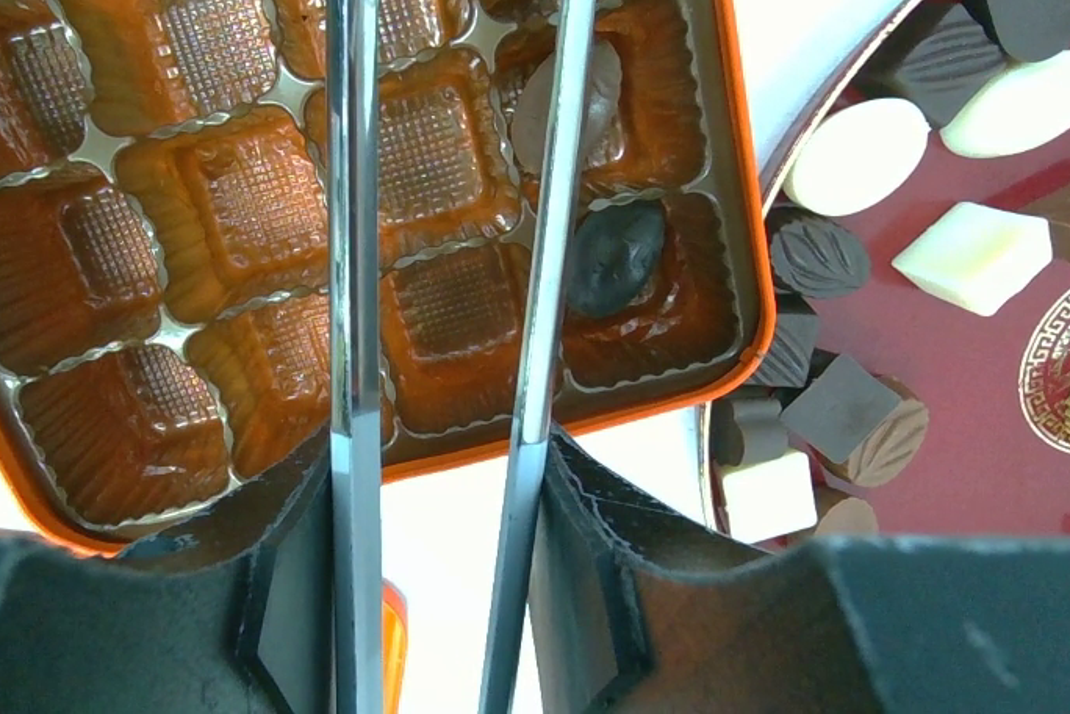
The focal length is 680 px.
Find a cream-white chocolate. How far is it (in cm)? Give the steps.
Position in the image: (981, 252)
Edge pixels: (943, 217), (1017, 292)
Size in pixels = √((1017 - 943)² + (292 - 217)²) = 105 px
True size ≈ 2.8 cm
Distance from the camera = focal length × true size / size in pixels = 680 × 2.8 / 105 = 18.1 cm
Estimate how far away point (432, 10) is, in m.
0.179
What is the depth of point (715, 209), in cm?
15.2
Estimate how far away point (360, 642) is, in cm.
10.3
